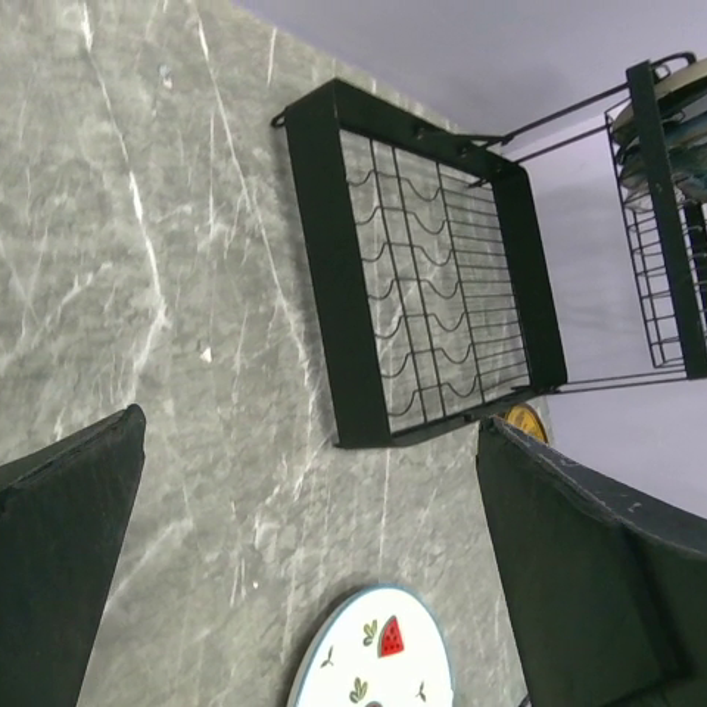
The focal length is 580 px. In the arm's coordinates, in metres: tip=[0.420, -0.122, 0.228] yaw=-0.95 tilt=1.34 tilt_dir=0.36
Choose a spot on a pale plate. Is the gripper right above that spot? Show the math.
Pale plate: at (345, 670)
Where the gripper would land: (1, 484)
Offset right in the picture: about 0.262 m
Offset up in the picture: about -0.111 m
Picture right, in the arm's axes = (cos(yaw), sin(yaw)) = (cos(-0.95), sin(-0.95)) = (0.582, -0.813)
Picture up, in the arm's axes = (-sin(yaw), cos(yaw)) = (0.813, 0.582)
Move = offset right * picture right + offset up * picture up = 0.262 * (0.582, -0.813) + (-0.111) * (0.813, 0.582) = (0.062, -0.278) m
Goal = tip + move = (0.420, -0.122) + (0.062, -0.278) = (0.482, -0.400) m
Length of the move = sqrt(0.062^2 + (-0.278)^2) = 0.285 m
Lined up (within 0.02 m)? 0.285 >= 0.02, so no
